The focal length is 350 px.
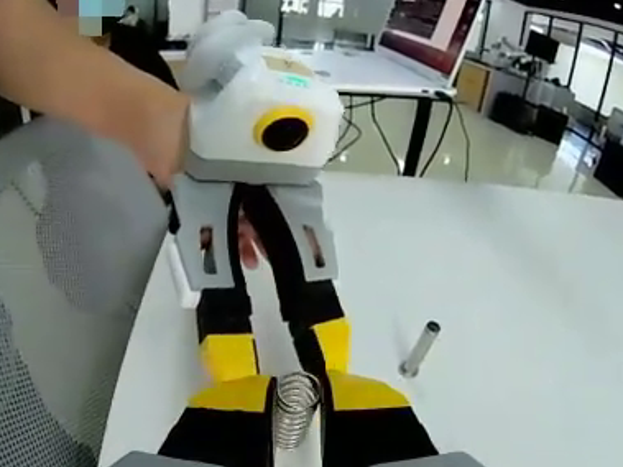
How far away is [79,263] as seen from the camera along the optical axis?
253 mm

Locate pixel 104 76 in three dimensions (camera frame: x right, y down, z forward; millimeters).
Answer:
(-139, -107, 188)

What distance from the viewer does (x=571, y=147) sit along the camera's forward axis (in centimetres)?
399.1

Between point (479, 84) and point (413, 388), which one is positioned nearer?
point (413, 388)

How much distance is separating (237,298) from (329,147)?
0.087m

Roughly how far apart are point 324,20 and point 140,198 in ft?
17.325

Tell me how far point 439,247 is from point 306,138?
0.996ft

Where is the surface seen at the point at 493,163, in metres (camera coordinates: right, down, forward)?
(1.841, -0.684, 3.109)

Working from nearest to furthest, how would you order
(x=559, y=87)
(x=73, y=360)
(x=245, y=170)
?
(x=245, y=170) → (x=73, y=360) → (x=559, y=87)

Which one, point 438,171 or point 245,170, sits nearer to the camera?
point 245,170

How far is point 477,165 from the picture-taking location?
2969mm

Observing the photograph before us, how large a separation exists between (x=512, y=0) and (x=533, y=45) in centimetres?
143.6

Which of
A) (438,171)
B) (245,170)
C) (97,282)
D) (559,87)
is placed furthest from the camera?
(559,87)

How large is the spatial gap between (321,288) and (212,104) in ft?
0.345

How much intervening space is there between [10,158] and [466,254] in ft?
1.600

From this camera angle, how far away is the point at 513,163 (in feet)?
10.556

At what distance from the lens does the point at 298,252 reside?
18.2 centimetres

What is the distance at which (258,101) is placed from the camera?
0.455 feet

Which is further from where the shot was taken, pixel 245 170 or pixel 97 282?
pixel 97 282

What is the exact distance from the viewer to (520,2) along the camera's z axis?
405.8 centimetres

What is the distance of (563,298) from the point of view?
13.83 inches

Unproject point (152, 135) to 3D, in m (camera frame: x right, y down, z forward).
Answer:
(-0.100, -0.062, 0.198)

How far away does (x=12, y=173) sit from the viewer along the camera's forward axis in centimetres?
19.7
